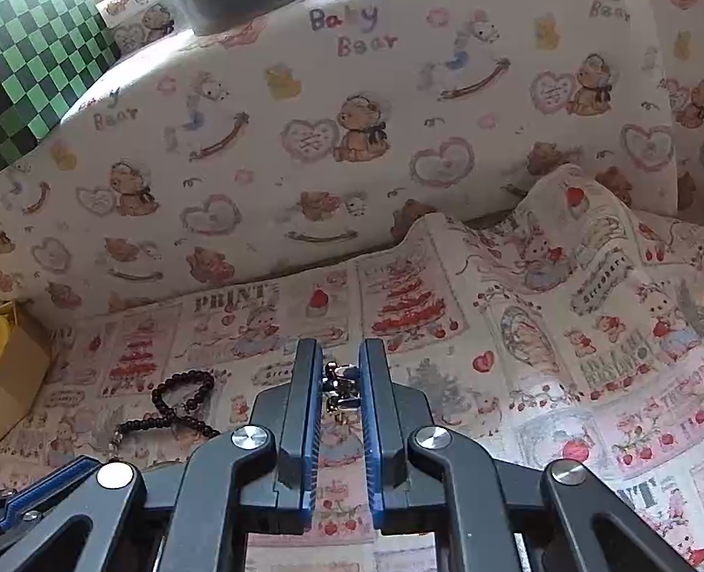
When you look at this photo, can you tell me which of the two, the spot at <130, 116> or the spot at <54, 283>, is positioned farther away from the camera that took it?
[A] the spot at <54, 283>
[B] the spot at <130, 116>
[A]
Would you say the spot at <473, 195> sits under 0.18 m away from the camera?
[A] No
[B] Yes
[A]
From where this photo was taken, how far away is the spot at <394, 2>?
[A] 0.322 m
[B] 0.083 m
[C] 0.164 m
[C]
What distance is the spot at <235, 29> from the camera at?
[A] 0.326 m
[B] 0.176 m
[B]
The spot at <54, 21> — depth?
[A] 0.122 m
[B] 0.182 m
[B]
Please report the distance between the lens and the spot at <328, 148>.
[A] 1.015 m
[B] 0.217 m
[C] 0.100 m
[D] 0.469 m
[B]
